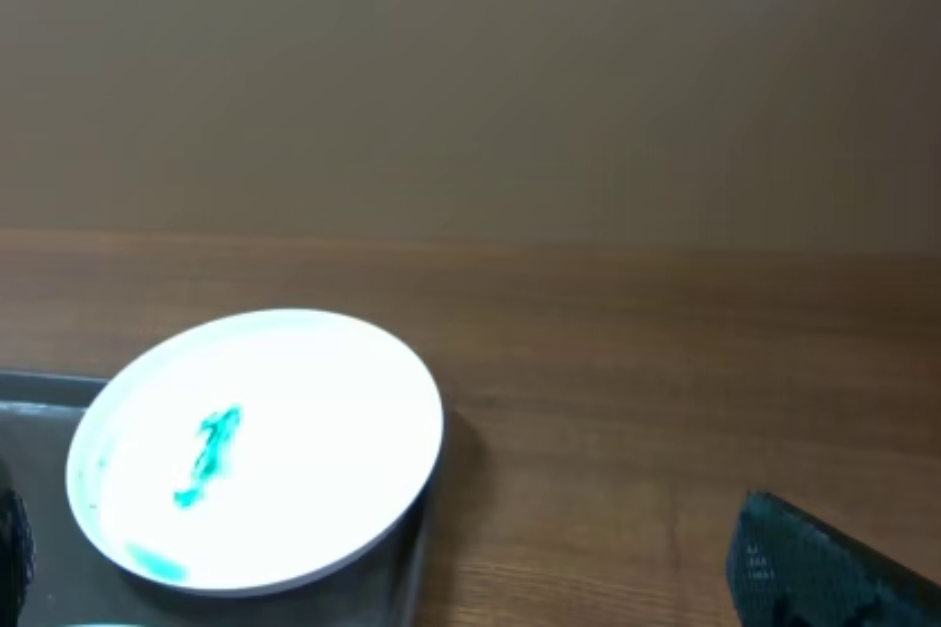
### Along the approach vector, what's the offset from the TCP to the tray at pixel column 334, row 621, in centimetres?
13.2 cm

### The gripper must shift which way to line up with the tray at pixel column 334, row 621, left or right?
left

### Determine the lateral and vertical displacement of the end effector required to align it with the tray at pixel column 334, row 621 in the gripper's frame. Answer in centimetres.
left 1.9 cm; down 18.3 cm

